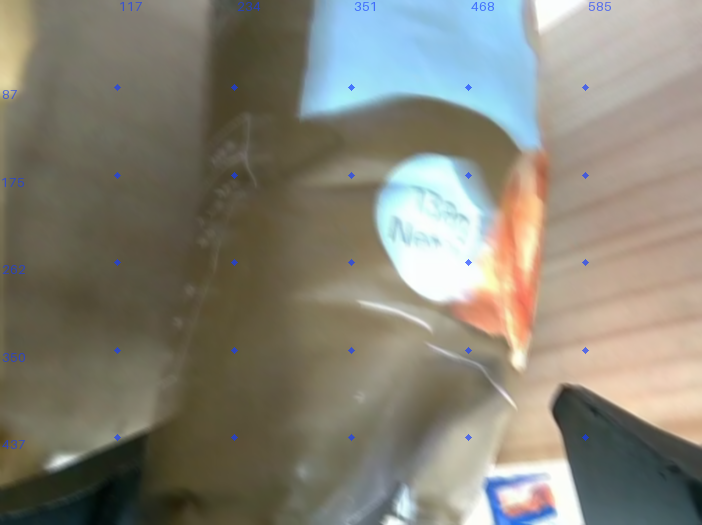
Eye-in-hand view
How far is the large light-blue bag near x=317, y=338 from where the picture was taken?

It's roughly 8.1 centimetres from the lens.

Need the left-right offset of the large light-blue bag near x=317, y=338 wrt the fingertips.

1.3 centimetres to the left, more or less.

